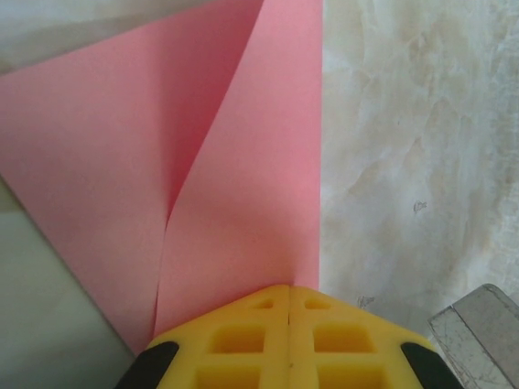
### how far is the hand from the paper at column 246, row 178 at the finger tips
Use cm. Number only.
3.6

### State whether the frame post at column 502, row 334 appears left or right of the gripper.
right

